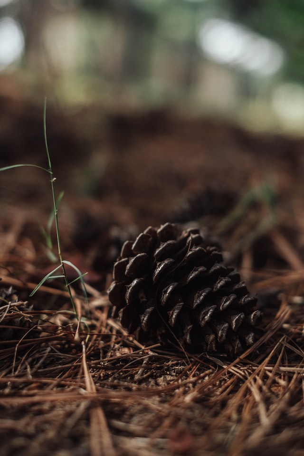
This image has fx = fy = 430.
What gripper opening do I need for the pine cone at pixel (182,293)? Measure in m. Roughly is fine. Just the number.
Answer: 0.06
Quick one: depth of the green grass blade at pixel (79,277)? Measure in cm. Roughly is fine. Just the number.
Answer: 22
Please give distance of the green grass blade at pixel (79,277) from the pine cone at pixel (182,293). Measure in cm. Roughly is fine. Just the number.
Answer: 5
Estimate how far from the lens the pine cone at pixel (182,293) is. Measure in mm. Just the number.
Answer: 229
